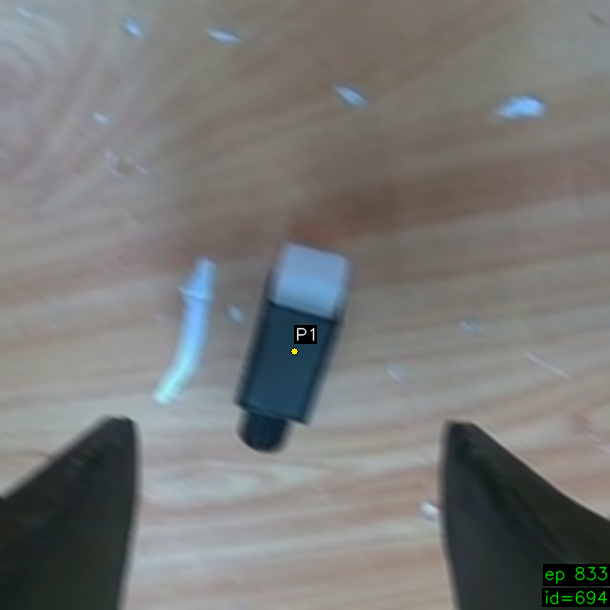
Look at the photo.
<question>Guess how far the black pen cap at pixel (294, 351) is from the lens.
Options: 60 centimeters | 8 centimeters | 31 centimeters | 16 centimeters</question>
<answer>16 centimeters</answer>
